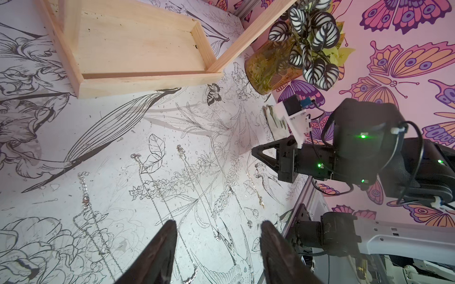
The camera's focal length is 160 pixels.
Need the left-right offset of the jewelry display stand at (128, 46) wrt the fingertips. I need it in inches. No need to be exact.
Roughly 7 inches to the left for the jewelry display stand at (128, 46).
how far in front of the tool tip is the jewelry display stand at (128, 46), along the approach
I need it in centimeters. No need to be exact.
27 centimeters more.
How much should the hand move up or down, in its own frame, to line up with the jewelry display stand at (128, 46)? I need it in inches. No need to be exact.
For the arm to point straight at the jewelry display stand at (128, 46), its up/down shift in the tool frame is 4 inches up.
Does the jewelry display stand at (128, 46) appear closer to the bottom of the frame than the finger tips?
No.
